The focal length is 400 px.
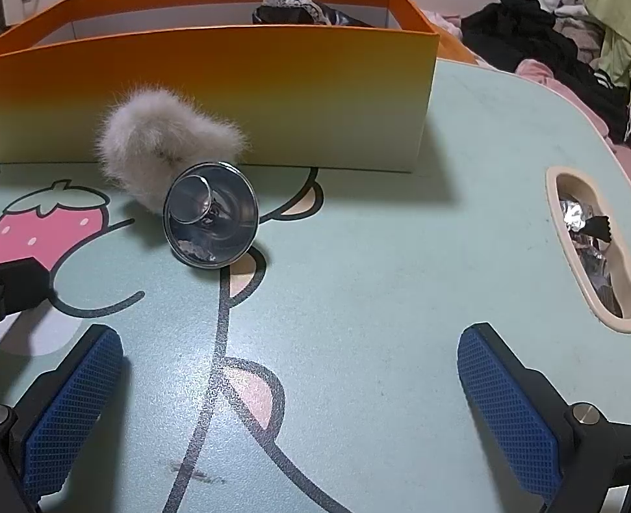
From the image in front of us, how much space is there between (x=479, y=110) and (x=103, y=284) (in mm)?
240

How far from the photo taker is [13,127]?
0.17 meters

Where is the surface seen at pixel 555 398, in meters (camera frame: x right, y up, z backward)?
(0.052, -0.032, -0.072)

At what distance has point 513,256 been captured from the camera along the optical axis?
6.01 inches

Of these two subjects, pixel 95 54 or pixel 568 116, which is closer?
pixel 95 54

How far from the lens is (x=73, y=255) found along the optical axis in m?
0.14

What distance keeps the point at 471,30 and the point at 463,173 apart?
41.97 inches

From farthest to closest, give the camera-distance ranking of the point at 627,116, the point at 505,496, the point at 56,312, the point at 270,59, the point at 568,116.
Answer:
1. the point at 627,116
2. the point at 568,116
3. the point at 270,59
4. the point at 56,312
5. the point at 505,496

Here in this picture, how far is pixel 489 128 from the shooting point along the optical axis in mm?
222

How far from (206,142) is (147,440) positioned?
0.350 feet

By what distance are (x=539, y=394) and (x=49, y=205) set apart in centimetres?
20.2

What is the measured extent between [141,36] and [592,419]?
195mm

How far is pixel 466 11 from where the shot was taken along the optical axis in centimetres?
119.5

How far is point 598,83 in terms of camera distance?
33.37 inches

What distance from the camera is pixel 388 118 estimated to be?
0.17 meters

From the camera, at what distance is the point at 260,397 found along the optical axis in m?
0.11

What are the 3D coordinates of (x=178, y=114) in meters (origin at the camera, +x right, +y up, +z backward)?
(-0.051, 0.052, -0.137)

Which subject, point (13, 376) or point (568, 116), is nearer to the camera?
point (13, 376)

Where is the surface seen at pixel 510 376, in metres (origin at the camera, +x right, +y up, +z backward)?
(0.045, -0.029, -0.083)

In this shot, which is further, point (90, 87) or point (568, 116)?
point (568, 116)

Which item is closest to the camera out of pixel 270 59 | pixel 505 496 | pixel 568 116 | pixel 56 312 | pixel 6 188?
pixel 505 496

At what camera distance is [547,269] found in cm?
14.7

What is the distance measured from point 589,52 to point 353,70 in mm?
1284
